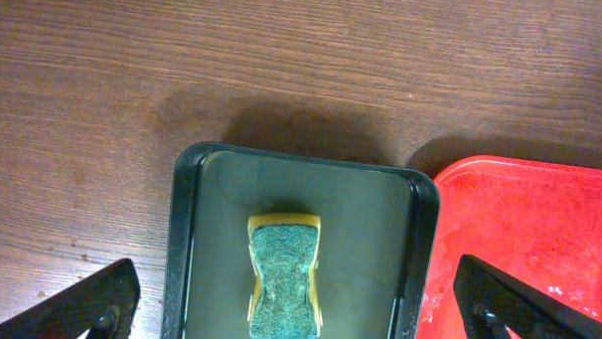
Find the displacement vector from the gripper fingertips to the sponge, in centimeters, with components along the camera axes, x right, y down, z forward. -1.1, 8.4, 14.9
